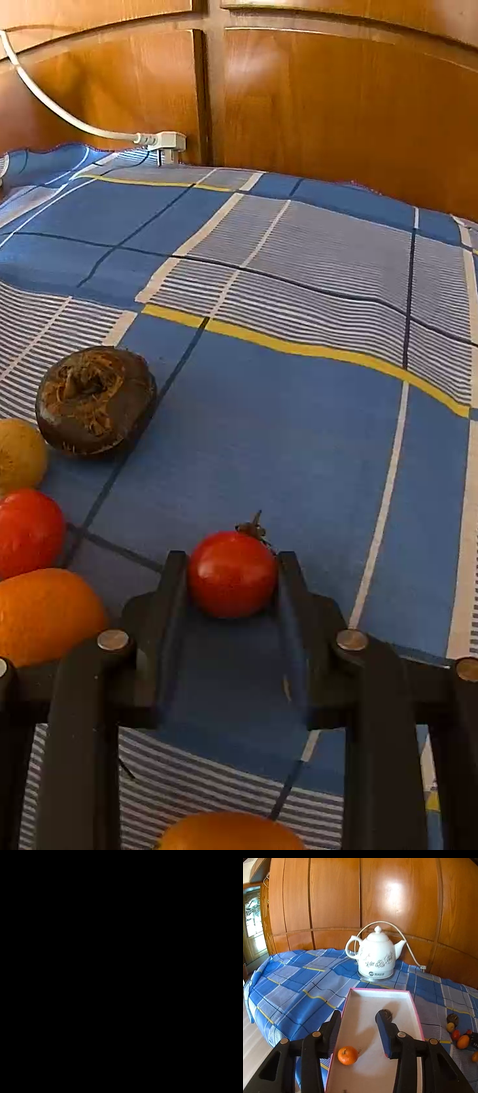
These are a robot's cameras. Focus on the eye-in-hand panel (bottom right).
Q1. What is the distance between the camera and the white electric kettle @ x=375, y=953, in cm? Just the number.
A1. 37.4

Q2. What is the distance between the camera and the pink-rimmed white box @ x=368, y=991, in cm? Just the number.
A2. 33.8

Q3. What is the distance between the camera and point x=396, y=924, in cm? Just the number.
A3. 47.4

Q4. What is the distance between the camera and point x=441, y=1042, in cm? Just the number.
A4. 18.9

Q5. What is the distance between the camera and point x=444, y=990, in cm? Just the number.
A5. 37.3

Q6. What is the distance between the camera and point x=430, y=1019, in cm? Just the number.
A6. 25.5

